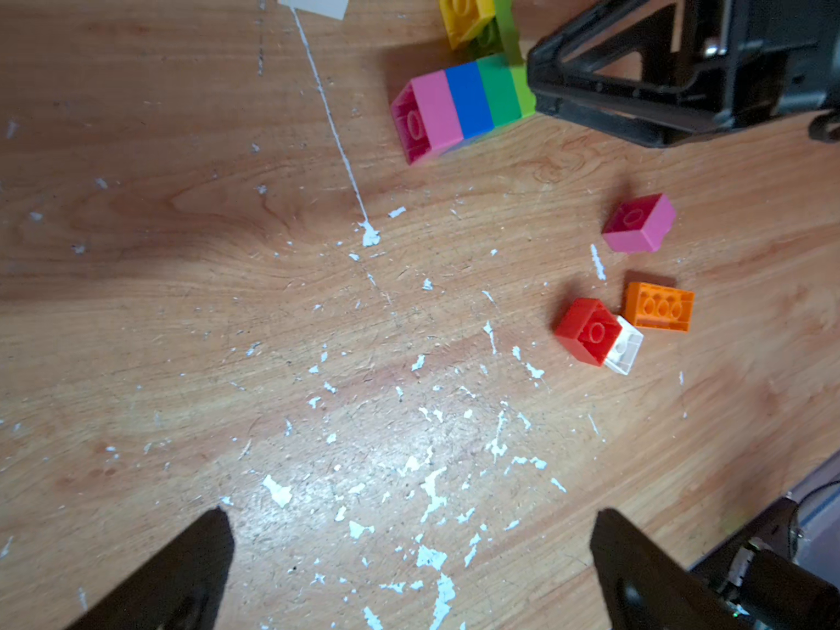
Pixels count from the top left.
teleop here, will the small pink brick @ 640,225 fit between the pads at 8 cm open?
yes
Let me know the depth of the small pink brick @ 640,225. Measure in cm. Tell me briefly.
Maybe 24.5 cm.
